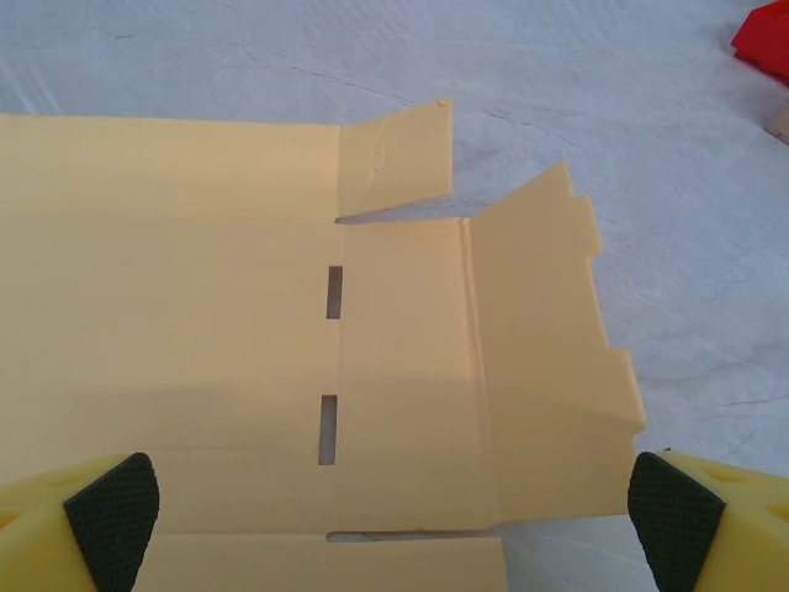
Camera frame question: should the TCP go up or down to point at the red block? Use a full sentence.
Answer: For pointing at the red block, the required shift in the wrist image is up.
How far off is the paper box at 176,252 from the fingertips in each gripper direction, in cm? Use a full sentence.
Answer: Getting the fingertips onto the paper box at 176,252 requires moving 7.8 centimetres left, 0.9 centimetres up and 9.9 centimetres forward.
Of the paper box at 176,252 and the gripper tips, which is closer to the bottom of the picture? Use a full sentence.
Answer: The gripper tips are nearer the bottom of the picture than the paper box at 176,252.
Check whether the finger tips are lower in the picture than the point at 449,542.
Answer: No.
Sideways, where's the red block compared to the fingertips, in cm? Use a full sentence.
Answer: The lateral offset of the red block from the gripper fingertips is 20.5 centimetres right.
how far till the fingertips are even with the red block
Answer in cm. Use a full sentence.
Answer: Looking down the gripper's axis, the fingertips are behind the red block by 23.1 centimetres.
